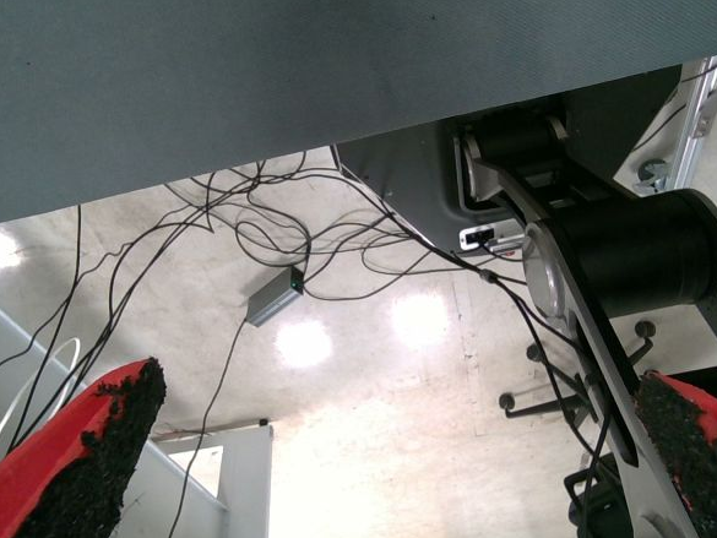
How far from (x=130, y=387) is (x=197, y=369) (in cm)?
181.6

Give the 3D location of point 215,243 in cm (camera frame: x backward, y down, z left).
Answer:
(-137.5, -7.4, 41.4)

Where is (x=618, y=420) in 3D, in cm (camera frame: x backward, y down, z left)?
(-42.4, 13.7, -23.4)

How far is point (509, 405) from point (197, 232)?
59.23 inches

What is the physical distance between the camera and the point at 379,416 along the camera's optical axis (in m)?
2.107

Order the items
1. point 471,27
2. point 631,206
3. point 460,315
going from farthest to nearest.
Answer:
point 460,315 → point 631,206 → point 471,27

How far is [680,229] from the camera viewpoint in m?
0.472

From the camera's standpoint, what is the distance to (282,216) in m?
1.326

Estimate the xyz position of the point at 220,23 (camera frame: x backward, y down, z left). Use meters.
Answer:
(-0.179, -0.093, 0.052)

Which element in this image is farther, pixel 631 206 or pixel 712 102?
pixel 712 102

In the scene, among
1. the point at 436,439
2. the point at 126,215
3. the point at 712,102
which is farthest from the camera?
the point at 436,439

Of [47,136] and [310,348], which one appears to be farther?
[310,348]

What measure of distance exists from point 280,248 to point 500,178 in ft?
2.630

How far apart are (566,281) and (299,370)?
4.861ft

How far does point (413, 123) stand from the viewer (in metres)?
0.213

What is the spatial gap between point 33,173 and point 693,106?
129.7 cm

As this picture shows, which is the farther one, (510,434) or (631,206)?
(510,434)

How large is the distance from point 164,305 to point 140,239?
30.8cm

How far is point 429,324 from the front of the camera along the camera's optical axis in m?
1.705

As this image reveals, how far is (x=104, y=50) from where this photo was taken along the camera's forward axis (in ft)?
0.597

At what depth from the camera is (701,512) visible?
78mm

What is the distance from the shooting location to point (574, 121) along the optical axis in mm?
857

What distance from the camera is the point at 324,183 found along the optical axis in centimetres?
126.6
